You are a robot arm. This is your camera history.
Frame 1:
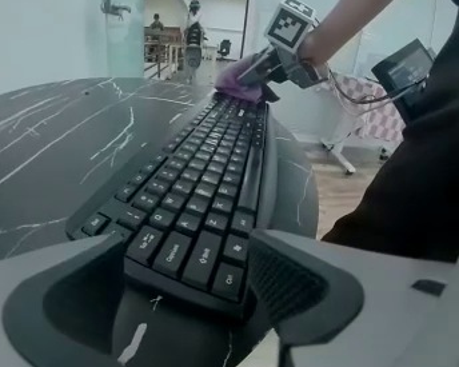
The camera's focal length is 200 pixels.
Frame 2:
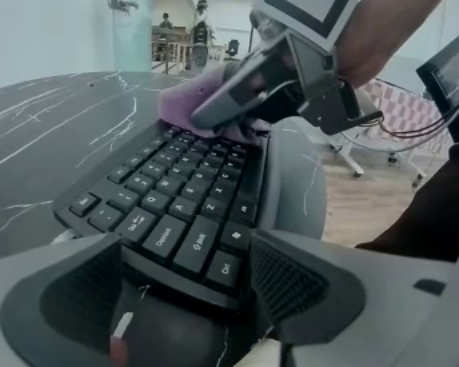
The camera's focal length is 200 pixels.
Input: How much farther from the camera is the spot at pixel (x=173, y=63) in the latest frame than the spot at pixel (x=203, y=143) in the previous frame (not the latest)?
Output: 2535 millimetres
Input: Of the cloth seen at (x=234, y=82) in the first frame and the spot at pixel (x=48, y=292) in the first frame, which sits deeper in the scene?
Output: The cloth seen at (x=234, y=82) in the first frame
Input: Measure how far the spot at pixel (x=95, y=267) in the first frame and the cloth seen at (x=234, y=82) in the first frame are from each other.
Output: 426 millimetres
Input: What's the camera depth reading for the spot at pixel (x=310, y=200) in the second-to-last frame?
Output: 218 millimetres
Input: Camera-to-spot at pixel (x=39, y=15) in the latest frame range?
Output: 329 millimetres
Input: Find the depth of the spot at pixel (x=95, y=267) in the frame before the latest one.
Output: 63 millimetres
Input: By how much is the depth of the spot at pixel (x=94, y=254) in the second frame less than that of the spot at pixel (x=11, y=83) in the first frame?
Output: 272 millimetres
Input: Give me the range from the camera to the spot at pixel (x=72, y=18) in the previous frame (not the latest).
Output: 499 millimetres
